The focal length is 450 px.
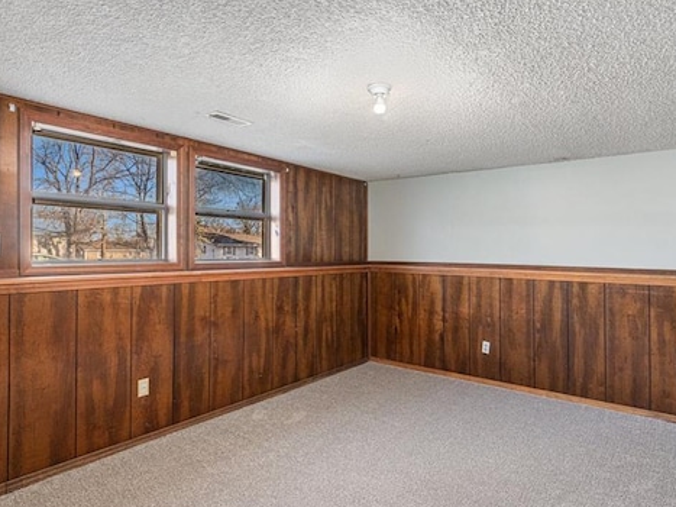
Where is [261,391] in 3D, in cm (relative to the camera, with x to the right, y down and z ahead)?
(-67, 123, 408)

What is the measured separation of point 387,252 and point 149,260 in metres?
2.84

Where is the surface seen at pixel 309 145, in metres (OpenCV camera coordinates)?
(-0.23, -0.89, 3.78)

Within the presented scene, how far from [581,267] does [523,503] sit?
2523 mm

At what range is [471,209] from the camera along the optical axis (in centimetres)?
480

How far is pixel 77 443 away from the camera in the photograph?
2.88m

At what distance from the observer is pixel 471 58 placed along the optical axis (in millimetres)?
1987

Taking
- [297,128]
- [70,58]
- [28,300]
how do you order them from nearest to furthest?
[70,58] → [28,300] → [297,128]

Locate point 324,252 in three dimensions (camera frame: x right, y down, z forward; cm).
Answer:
(-13, -1, 505)

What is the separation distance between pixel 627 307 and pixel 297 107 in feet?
10.2

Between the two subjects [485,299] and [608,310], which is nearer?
[608,310]

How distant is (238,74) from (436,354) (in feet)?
11.8

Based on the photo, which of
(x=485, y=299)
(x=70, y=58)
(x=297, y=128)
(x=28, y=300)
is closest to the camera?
(x=70, y=58)

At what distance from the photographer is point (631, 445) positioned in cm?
293

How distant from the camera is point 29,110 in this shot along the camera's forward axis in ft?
9.21

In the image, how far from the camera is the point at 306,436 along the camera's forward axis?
126 inches

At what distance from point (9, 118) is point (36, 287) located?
986 millimetres

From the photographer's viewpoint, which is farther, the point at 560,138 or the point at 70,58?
the point at 560,138

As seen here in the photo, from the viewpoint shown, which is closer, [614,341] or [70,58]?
[70,58]

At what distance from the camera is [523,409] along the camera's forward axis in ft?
12.0

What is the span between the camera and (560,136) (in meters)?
3.31

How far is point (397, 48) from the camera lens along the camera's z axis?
6.26 ft

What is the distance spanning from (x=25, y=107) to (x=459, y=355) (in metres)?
4.10
